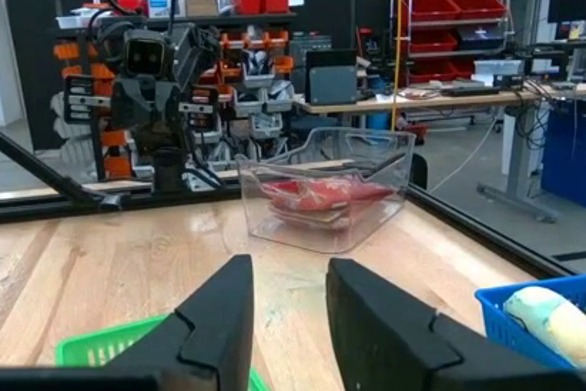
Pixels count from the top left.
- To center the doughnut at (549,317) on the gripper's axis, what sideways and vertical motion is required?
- Right: 7.1 inches / down: 4.6 inches
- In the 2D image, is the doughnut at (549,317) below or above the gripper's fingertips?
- Below
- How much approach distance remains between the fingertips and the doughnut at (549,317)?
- 5.6 inches
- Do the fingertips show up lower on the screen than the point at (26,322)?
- No
